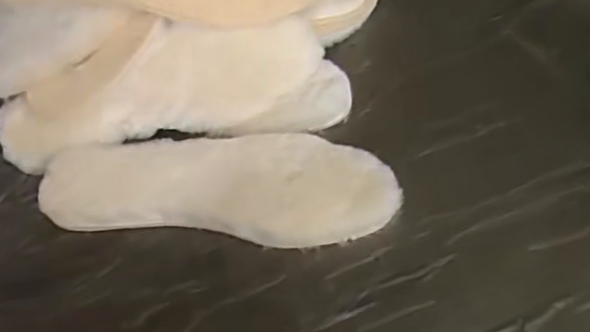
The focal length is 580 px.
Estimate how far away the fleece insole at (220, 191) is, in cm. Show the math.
Opposite edges: (37, 195), (403, 195)
Physical size ≈ 29.4 cm
Size in pixels = 403 - 37 = 366 px
Depth = focal length * physical size / size in pixels = 580 * 29.4 / 366 = 46.6 cm
